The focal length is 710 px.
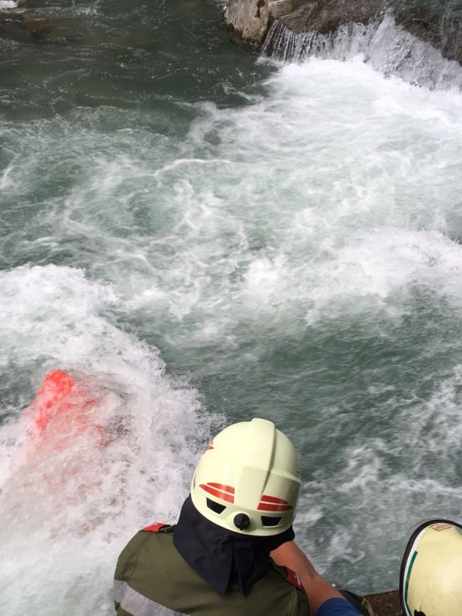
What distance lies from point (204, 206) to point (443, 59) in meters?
4.27

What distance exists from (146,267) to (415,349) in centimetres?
259

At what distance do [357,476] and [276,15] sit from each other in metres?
8.14

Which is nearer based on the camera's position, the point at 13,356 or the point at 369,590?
the point at 369,590

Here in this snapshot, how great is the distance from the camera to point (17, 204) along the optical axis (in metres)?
7.52

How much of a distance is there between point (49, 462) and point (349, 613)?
2.87m

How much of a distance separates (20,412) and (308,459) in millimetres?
2159

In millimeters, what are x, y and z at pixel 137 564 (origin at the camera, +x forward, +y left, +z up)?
(2200, 296, -811)

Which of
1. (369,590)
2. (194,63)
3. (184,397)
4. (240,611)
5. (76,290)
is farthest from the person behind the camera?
(194,63)

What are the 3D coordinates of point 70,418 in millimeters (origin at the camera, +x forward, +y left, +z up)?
(4952, 1136, -784)

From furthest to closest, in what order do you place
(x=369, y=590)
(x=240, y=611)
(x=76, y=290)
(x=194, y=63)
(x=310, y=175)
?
1. (x=194, y=63)
2. (x=310, y=175)
3. (x=76, y=290)
4. (x=369, y=590)
5. (x=240, y=611)

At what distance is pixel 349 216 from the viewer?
7.28 m

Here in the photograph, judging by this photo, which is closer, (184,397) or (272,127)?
(184,397)

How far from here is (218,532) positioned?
2.16 m

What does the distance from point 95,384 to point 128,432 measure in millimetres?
538

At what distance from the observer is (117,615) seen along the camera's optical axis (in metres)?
2.20

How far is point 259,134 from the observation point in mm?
8820

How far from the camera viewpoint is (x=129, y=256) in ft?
22.5

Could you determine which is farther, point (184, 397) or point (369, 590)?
point (184, 397)

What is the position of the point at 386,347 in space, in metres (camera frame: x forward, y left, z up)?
(5.82, -1.28, -0.33)

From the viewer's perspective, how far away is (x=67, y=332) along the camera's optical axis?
19.5ft

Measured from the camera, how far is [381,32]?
401 inches

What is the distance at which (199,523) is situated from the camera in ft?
7.18
